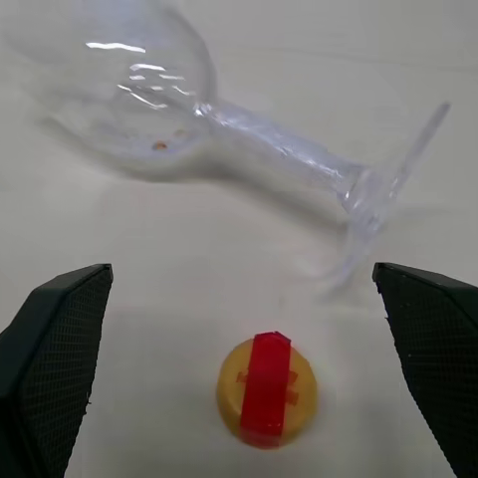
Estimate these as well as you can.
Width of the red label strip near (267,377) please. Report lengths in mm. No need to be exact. 11 millimetres
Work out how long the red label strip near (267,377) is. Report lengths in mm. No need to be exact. 30 millimetres
